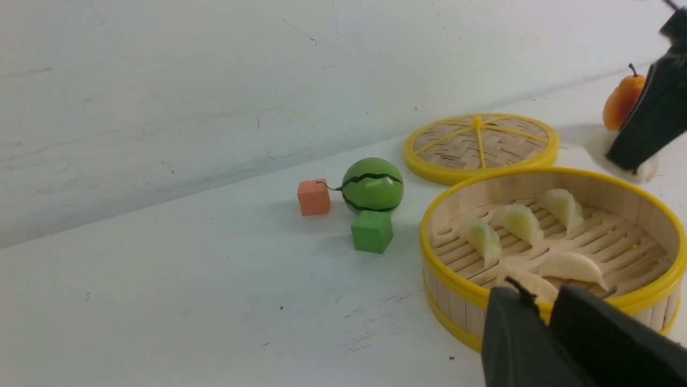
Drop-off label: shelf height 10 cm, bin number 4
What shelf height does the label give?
The label gives a shelf height of 10 cm.
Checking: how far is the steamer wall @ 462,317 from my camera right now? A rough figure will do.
398mm
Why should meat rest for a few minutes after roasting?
Resting lets the juices settle back into the meat so it stays moist when cut.
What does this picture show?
A white surface holds a round steamer basket with dumpling-like pieces inside, a woven lid, a toy-like watermelon, two small blocks and an orange pumpkin-like object, with dark gripper parts at the right.
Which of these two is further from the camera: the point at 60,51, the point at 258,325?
the point at 60,51
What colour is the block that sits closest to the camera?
It is green.
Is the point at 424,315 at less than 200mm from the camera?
nope
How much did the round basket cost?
Can't tell from the photo.
